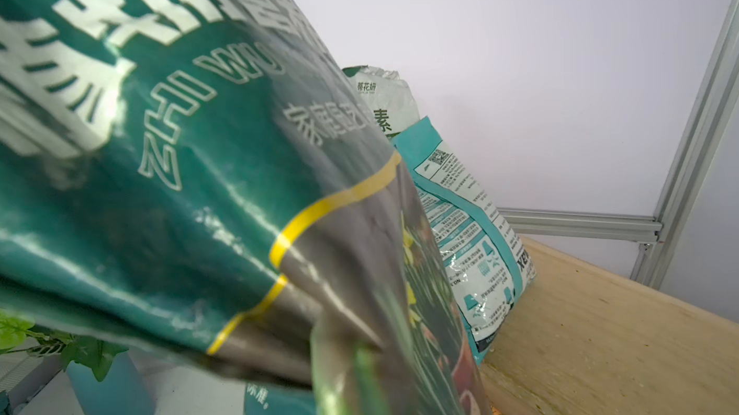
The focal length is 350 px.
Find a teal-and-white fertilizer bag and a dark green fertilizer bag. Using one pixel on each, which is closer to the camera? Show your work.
Teal-and-white fertilizer bag: pixel (486, 258), depth ≈ 29.1 cm
Dark green fertilizer bag: pixel (141, 175), depth ≈ 6.3 cm
Depths: 6.3 < 29.1
Closer: dark green fertilizer bag
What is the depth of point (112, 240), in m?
0.06
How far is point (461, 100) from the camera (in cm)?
53.7
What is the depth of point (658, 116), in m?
0.51
